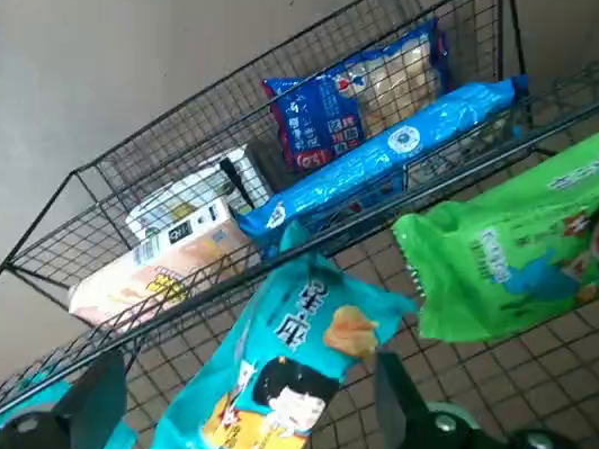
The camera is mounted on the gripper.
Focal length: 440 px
camera view, up or down, to get the fingers pointed at the long blue packet @ (249, 410)

down

is the green bag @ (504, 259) more right than the gripper fingers

yes

What distance is the long blue packet @ (249, 410) from the camera at (inches)? No need to be exact.

6 inches

Left/right offset of the boxed snack @ (152, 272) with respect to the end effector (inches)? No need to be exact.

4 inches left

What is the depth gap between the gripper fingertips and the boxed snack @ (152, 272), along the approach direction only (inches)? No need to be exact.

7 inches

